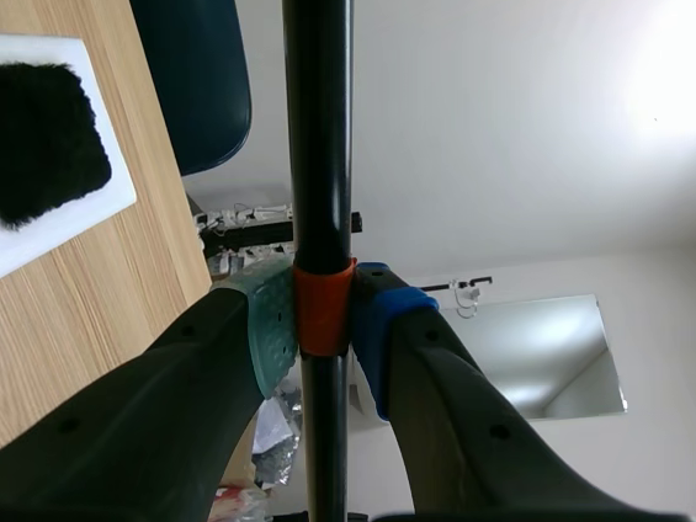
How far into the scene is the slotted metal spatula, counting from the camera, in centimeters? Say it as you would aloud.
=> not in this picture
Which is the more distant of point [510, 26] and the fur?
=> point [510, 26]
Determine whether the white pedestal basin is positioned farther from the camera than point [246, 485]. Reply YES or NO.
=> not found
